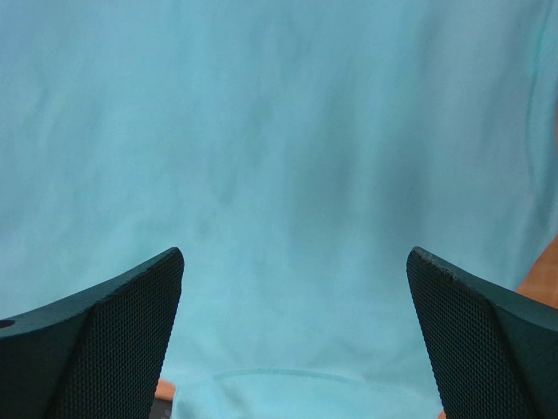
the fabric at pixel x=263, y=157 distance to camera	22.2 cm
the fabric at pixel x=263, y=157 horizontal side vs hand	left
